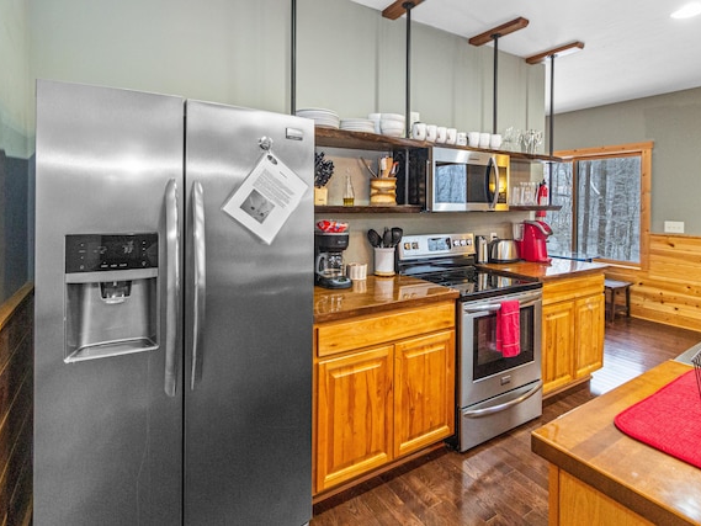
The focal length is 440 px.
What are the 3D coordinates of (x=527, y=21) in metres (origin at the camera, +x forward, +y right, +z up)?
(2.92, 1.17, 1.59)

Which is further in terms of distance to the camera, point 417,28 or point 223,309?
point 417,28

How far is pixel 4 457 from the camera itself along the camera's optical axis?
1360 millimetres

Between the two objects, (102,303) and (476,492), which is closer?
(102,303)

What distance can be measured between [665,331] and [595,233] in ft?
4.96

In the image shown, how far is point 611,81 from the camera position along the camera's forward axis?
449cm

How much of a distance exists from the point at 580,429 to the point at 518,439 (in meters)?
1.79

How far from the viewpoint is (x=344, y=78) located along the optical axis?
271 cm

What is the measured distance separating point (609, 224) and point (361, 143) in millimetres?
4453

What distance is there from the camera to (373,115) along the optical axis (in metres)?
2.62

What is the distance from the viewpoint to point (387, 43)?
289 centimetres

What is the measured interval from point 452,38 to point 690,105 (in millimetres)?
3284

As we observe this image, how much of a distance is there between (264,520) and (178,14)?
237 cm

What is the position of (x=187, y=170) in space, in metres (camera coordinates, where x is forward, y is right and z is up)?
(1.48, -0.56, 0.31)

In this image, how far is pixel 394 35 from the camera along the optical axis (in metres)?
2.92

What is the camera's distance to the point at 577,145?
5806 millimetres

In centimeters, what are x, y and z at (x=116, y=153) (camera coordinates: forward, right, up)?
(135, -73, 34)

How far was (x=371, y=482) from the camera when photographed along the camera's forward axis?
2201mm

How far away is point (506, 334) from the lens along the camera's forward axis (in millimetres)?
2460

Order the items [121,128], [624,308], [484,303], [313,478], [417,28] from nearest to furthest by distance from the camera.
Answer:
1. [121,128]
2. [313,478]
3. [484,303]
4. [417,28]
5. [624,308]

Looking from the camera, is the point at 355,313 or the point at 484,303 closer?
the point at 355,313

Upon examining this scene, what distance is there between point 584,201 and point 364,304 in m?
5.03

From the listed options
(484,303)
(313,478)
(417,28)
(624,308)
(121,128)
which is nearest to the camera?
(121,128)
